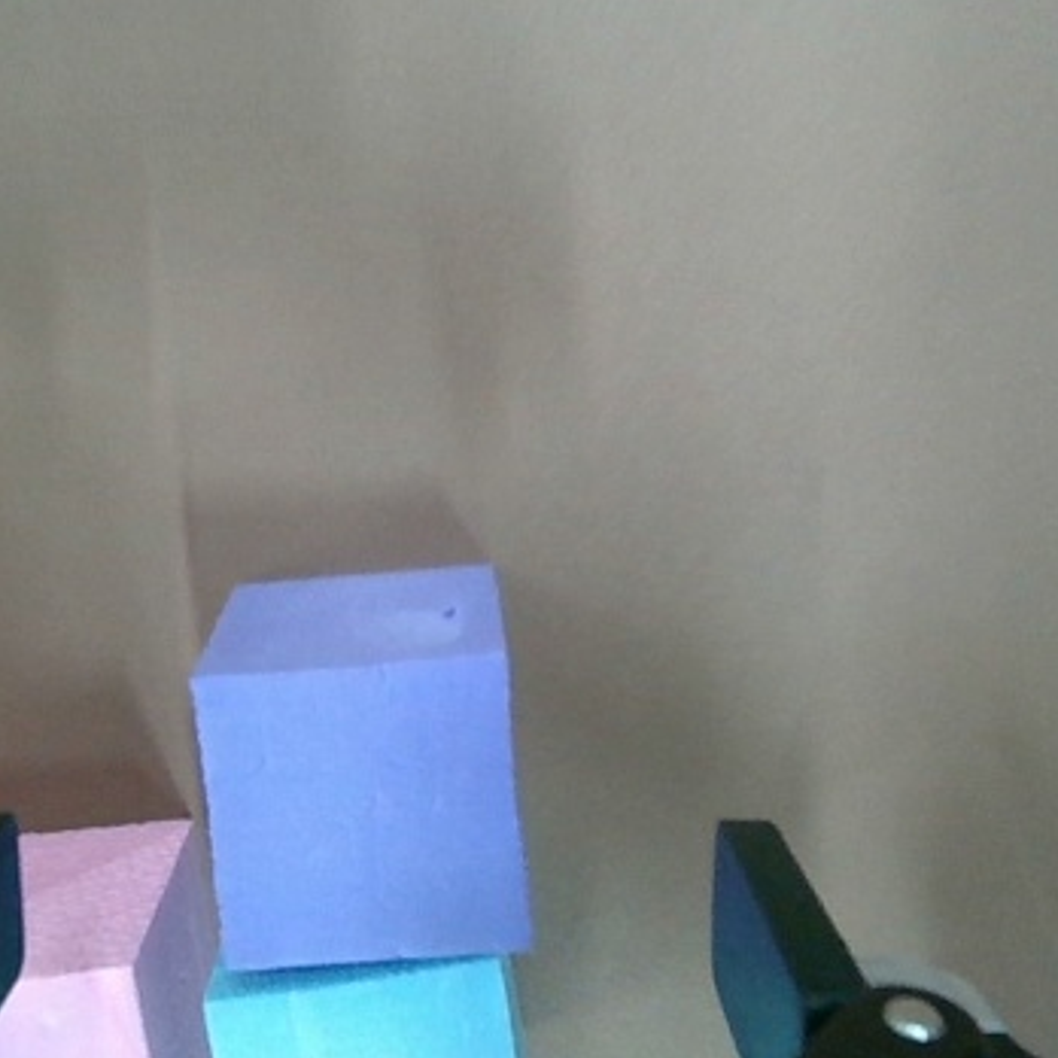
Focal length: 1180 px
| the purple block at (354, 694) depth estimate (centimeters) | 20.7 |
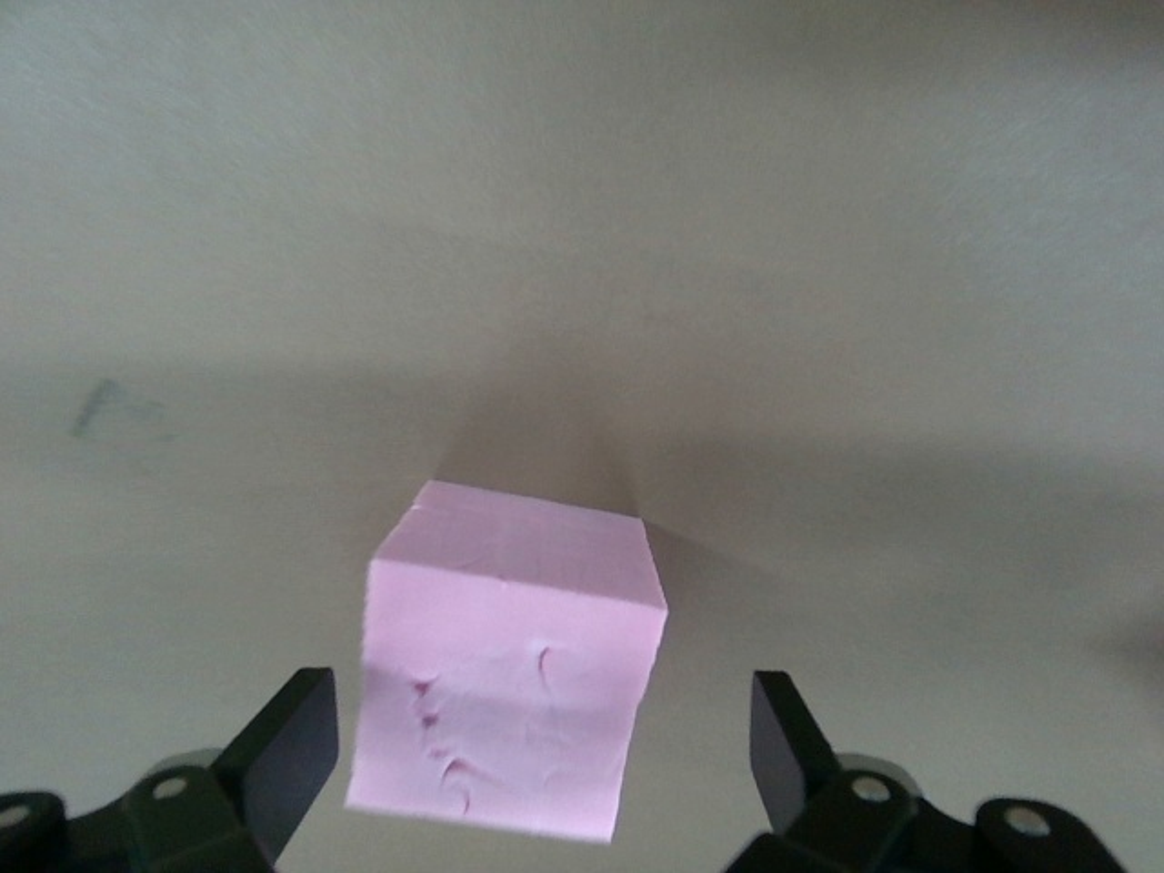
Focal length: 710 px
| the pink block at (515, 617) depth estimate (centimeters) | 14.3 |
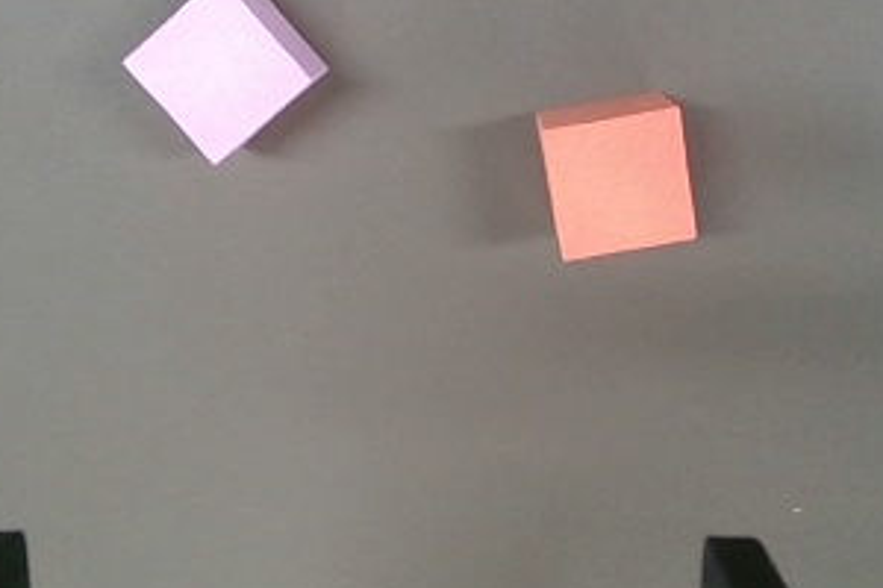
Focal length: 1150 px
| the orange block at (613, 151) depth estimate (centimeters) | 49.9 |
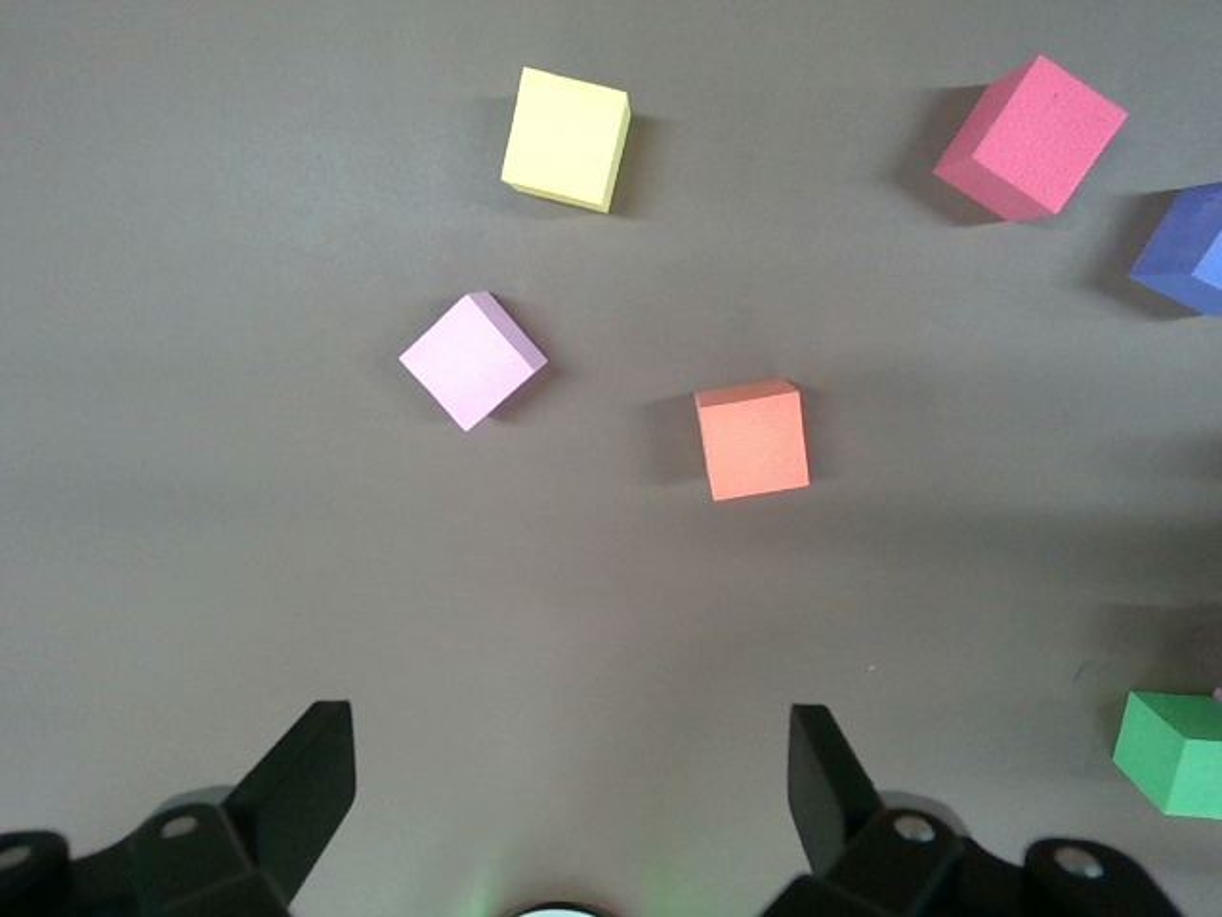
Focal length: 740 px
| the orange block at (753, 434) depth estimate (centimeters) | 45.3 |
